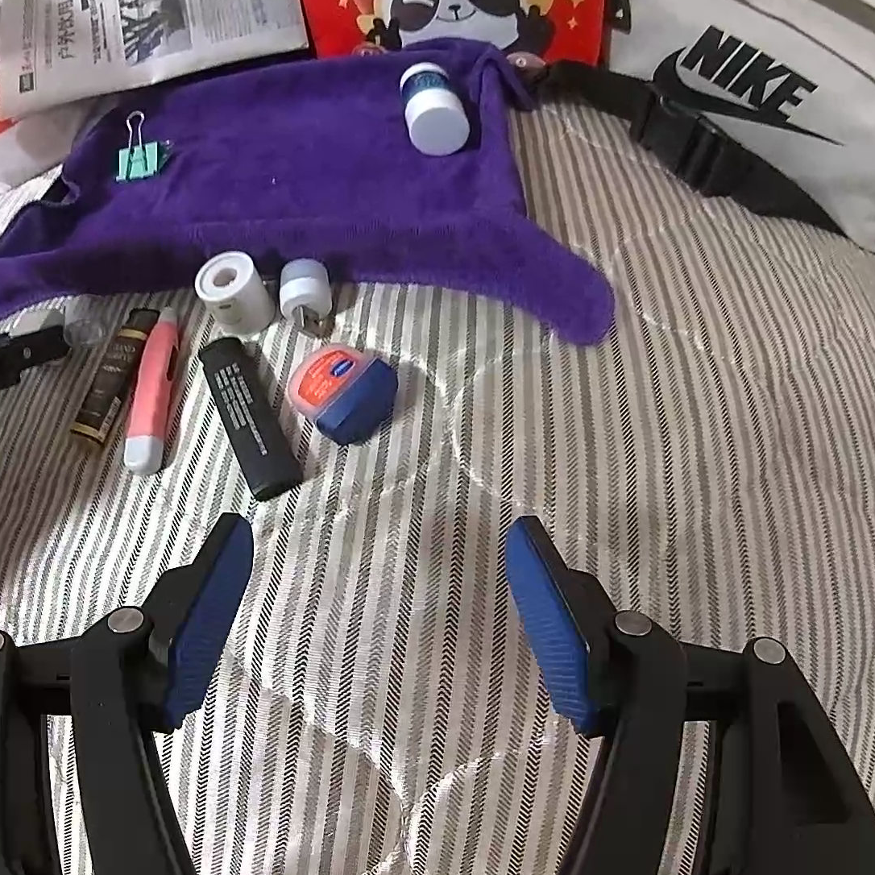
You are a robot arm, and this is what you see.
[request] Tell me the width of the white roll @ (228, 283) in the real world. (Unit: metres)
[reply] 0.027 m
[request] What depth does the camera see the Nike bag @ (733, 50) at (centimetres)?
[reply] 19.4 cm
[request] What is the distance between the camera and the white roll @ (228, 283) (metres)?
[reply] 0.217 m
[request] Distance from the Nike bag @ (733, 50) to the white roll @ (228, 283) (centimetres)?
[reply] 33.6 cm
